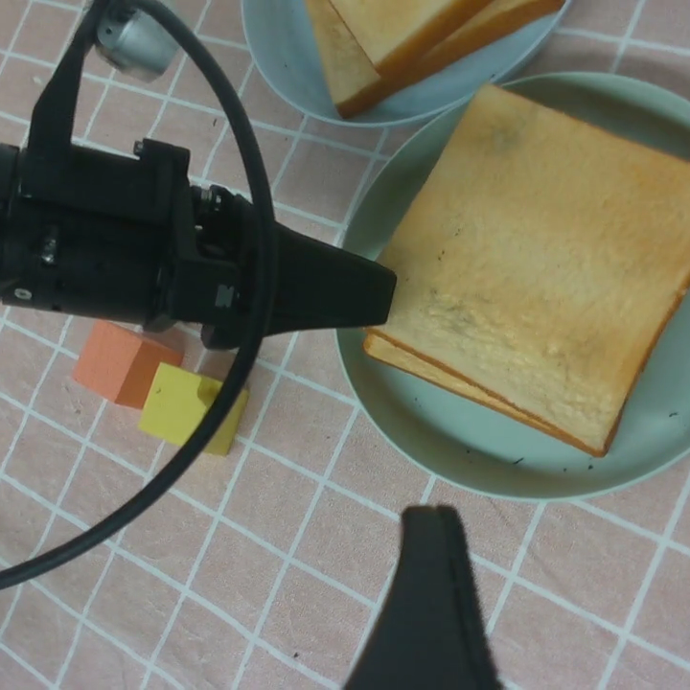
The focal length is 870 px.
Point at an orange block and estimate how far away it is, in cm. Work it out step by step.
Position in the image: (121, 356)
Endpoints: (84, 348), (152, 380)
Span in pixels = sqrt((152 - 84)^2 + (380 - 348)^2) = 75 px
Real span: about 4.0 cm
Distance = focal length * real span / span in pixels = 870 * 4.0 / 75 = 46.4 cm
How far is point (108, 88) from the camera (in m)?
0.534
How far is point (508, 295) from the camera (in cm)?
34.8
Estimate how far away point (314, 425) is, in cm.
42.3
